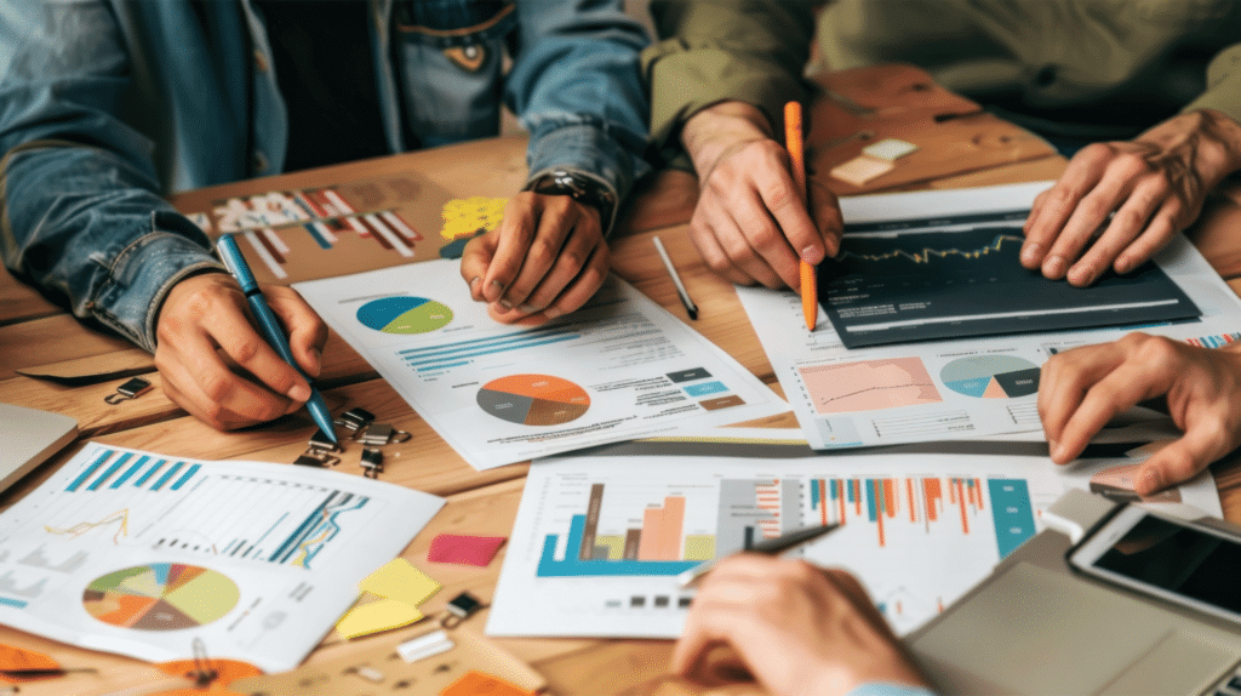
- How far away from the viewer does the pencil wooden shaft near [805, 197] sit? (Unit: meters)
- 0.777 meters
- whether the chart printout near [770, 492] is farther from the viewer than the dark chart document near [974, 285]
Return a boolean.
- false
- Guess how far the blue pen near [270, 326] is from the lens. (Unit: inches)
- 26.2 inches
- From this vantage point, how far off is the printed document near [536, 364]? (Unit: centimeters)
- 70.7 centimeters
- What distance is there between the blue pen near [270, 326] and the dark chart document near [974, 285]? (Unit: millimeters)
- 414 millimeters
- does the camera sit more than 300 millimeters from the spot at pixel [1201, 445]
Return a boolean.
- true
